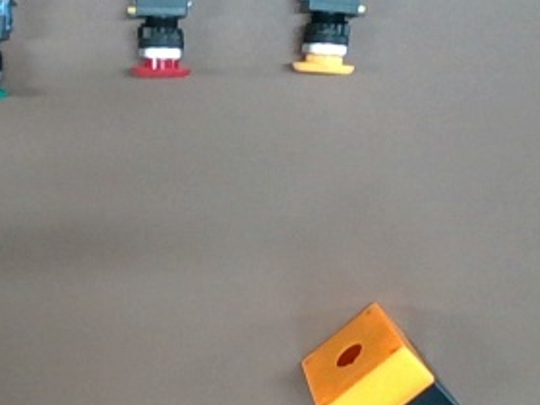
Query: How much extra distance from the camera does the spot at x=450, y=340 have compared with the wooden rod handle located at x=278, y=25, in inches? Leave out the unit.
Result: Not found
